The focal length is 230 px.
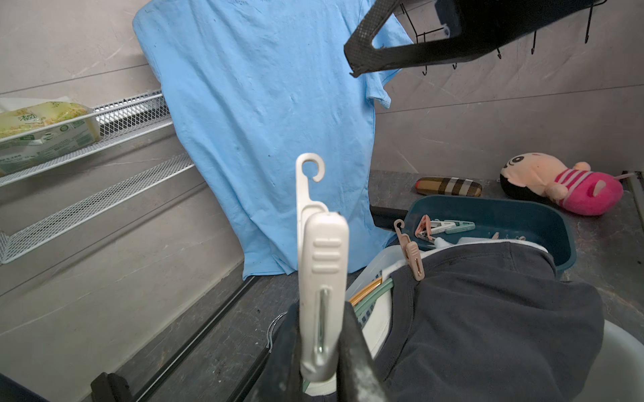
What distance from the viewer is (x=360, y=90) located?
47.6 centimetres

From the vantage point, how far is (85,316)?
0.433m

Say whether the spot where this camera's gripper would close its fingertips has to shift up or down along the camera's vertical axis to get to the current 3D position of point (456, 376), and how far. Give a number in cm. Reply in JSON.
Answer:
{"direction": "down", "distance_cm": 9.3}

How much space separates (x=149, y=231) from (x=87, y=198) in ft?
0.404

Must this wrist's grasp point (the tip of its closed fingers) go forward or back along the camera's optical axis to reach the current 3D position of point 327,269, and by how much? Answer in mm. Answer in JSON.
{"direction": "back", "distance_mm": 29}

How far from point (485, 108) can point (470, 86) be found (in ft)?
0.230

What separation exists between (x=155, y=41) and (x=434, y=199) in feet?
2.004

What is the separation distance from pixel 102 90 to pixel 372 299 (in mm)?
572

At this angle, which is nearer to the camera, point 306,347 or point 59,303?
point 306,347

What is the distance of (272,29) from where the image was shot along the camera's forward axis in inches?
16.41

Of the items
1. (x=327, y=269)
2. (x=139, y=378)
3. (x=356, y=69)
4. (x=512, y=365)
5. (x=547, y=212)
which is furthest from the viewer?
(x=139, y=378)

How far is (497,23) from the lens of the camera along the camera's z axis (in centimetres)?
10.7

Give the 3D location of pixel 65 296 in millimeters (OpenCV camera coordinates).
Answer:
(-468, 180, 411)

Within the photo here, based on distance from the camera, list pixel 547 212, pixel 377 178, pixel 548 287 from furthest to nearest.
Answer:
pixel 377 178, pixel 547 212, pixel 548 287

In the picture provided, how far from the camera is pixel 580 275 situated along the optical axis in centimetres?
35.1

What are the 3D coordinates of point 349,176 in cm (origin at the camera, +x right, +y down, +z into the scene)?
(6.1, -3.4, 50.2)

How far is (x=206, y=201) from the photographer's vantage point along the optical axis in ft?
1.881

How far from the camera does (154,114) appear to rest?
0.459m

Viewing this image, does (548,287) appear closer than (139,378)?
Yes

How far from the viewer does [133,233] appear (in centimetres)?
47.5

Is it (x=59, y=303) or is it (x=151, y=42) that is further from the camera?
(x=59, y=303)

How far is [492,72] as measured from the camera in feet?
1.874

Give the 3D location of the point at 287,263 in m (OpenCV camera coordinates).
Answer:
(-0.079, 0.154, 0.523)

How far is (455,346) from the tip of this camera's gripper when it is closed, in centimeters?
17.5

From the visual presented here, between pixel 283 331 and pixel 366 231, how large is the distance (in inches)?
19.73

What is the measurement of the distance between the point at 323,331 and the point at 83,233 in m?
0.568

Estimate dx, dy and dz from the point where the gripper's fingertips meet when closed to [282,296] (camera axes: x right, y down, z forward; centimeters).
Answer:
(-8.3, 16.0, 38.7)
